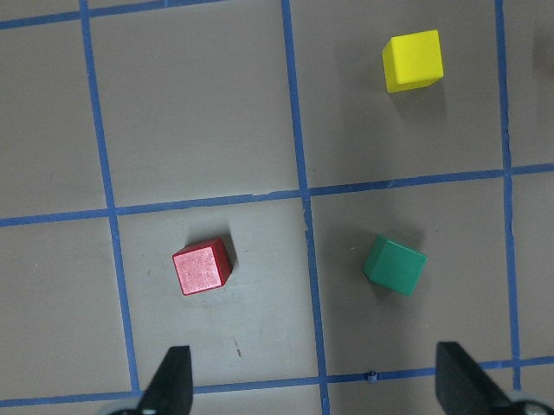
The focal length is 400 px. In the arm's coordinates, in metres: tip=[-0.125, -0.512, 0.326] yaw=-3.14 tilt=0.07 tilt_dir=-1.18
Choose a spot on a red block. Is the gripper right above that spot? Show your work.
Red block: pixel (202, 265)
Spot straight below the gripper: (298, 241)
Gap right in the picture: about -0.108 m
Gap up in the picture: about -0.019 m
Picture right, in the arm's axes = (cos(yaw), sin(yaw)) = (cos(-3.14), sin(-3.14)) = (-1.000, -0.002)
Picture up, in the arm's axes = (-sin(yaw), cos(yaw)) = (0.002, -1.000)
Move = gap right * picture right + gap up * picture up = -0.108 * (-1.000, -0.002) + (-0.019) * (0.002, -1.000) = (0.108, 0.019) m
New position = tip + move = (-0.125, -0.512) + (0.108, 0.019) = (-0.017, -0.493) m
Length of the move = sqrt(0.108^2 + 0.019^2) = 0.110 m
Lined up (within 0.02 m)? 0.110 >= 0.02, so no
